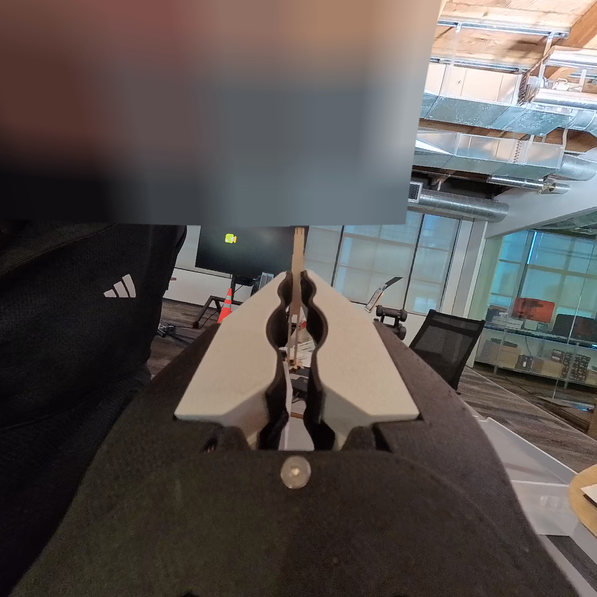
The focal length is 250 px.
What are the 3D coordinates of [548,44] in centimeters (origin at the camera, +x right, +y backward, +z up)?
(212.2, -213.0, 215.6)

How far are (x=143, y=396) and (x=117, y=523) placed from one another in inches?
1.20

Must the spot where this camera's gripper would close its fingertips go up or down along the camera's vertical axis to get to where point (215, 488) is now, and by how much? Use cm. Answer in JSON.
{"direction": "down", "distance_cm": 5.0}

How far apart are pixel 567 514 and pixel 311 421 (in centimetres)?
45.6

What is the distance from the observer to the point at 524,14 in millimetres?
2044

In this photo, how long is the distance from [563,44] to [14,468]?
3.843 meters

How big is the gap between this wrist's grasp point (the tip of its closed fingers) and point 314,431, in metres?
0.506

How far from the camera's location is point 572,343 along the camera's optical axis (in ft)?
14.086

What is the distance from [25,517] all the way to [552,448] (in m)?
3.254

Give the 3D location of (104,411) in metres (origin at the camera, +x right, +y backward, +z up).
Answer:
(-0.180, -0.233, -0.105)

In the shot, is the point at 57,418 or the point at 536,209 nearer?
the point at 57,418

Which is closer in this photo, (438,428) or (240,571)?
(240,571)

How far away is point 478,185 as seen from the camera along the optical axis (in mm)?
4339

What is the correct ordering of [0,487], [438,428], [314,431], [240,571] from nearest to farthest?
[240,571] → [438,428] → [0,487] → [314,431]

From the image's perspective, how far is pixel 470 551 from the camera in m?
0.040

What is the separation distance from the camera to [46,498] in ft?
0.635

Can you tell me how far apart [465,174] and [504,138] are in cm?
68.3

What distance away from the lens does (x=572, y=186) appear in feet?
10.220

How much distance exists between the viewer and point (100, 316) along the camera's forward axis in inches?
8.03

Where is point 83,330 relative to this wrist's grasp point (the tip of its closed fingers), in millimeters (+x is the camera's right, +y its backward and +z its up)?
(-167, -41, -40)

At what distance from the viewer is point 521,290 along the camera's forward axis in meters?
4.643

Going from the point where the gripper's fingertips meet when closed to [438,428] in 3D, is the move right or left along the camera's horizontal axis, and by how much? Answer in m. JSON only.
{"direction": "right", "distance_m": 0.034}

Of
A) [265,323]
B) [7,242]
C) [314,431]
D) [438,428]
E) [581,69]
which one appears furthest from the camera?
[581,69]

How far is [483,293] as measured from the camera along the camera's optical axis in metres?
4.658

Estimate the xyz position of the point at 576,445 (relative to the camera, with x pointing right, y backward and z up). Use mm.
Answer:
(2511, -2264, -1328)

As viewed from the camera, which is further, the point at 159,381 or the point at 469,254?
the point at 469,254

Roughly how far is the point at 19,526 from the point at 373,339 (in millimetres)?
288
